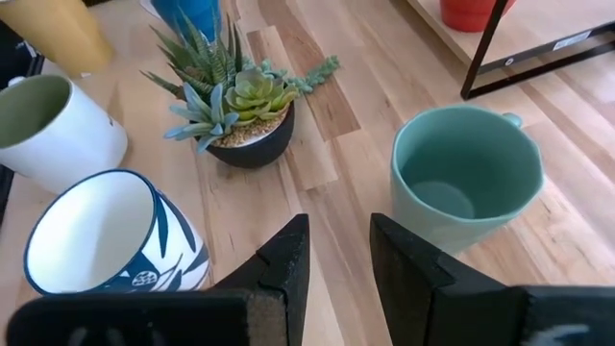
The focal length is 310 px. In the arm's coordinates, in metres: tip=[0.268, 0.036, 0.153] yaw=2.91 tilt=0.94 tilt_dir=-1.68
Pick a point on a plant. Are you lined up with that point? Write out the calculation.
Plant: at (259, 97)
Where the gripper would land if lowered vertically: (361, 307)
Error right in the image ≈ -0.072 m
Error up in the image ≈ 0.160 m
Image right, in the arm's axes = (cos(yaw), sin(yaw)) = (cos(2.91), sin(2.91)) = (-0.973, 0.230)
Image up, in the arm's axes = (-sin(yaw), cos(yaw)) = (-0.230, -0.973)
Move = error right * image right + error up * image up = -0.072 * (-0.973, 0.230) + 0.160 * (-0.230, -0.973) = (0.033, -0.172) m
New position = tip + move = (0.268, 0.036) + (0.033, -0.172) = (0.301, -0.136) m
Distance to move = sqrt(0.033^2 + (-0.172)^2) = 0.175 m
Lined up (within 0.02 m)? 0.175 >= 0.02, so no
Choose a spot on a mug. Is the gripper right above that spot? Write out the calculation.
Mug: at (466, 166)
Where the gripper would land if lowered vertically: (361, 307)
Error right in the image ≈ 0.094 m
Error up in the image ≈ 0.096 m
Image right, in the arm's axes = (cos(yaw), sin(yaw)) = (cos(2.91), sin(2.91)) = (-0.973, 0.230)
Image up, in the arm's axes = (-sin(yaw), cos(yaw)) = (-0.230, -0.973)
Move = error right * image right + error up * image up = 0.094 * (-0.973, 0.230) + 0.096 * (-0.230, -0.973) = (-0.114, -0.072) m
New position = tip + move = (0.268, 0.036) + (-0.114, -0.072) = (0.154, -0.036) m
Distance to move = sqrt((-0.114)^2 + (-0.072)^2) = 0.135 m
Lined up (within 0.02 m)? 0.135 >= 0.02, so no
